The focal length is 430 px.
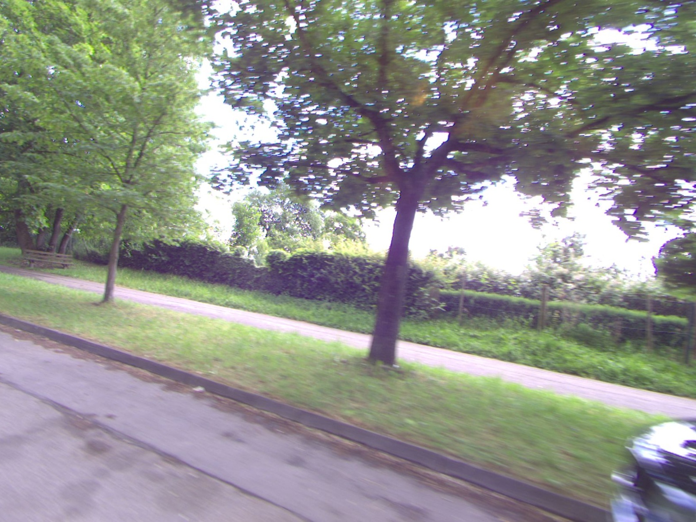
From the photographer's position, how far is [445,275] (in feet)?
54.0

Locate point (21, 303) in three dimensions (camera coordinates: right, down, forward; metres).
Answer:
(-6.18, 0.78, 7.82)

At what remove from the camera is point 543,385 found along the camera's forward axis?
28.5ft

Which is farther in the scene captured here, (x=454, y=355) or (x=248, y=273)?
(x=248, y=273)

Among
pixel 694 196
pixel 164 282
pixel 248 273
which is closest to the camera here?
pixel 694 196

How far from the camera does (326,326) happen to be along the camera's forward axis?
13944mm

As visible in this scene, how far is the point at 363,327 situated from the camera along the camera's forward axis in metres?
13.6

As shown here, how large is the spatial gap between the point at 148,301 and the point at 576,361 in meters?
12.5

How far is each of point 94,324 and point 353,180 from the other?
5.02 meters

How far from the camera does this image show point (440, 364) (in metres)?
9.41

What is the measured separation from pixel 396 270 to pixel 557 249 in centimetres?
1061

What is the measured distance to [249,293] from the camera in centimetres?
1761

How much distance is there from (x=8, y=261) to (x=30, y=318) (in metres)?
19.8

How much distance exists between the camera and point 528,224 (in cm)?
974

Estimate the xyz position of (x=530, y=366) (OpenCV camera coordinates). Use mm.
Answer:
(4656, 2587, 11152)

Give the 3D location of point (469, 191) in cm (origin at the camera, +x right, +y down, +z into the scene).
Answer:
(190, -105, 688)

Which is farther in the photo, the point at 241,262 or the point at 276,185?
the point at 241,262

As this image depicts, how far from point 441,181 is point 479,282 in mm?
9462

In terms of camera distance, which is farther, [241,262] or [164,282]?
[164,282]

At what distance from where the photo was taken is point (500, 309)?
13.3 meters

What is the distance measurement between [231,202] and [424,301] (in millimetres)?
8426

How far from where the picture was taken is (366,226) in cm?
844

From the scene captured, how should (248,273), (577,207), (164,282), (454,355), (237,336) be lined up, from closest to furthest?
(237,336) → (577,207) → (454,355) → (248,273) → (164,282)
